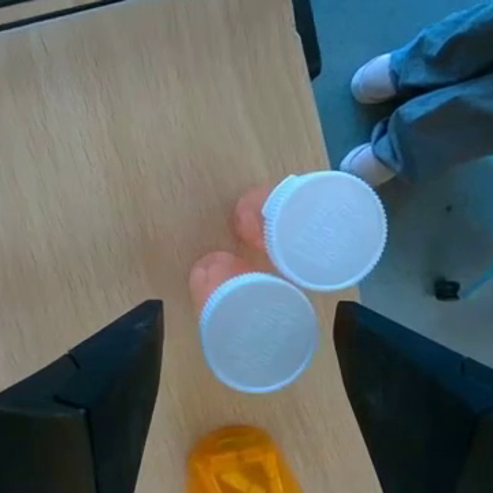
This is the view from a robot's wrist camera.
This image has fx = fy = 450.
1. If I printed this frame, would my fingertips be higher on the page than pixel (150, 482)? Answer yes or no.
Yes
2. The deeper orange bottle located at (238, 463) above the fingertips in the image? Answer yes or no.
No
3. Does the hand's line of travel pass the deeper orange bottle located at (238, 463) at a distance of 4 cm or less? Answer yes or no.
No
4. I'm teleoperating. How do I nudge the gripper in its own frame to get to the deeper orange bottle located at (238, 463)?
0.1 cm right, 6.7 cm down and 2.3 cm forward
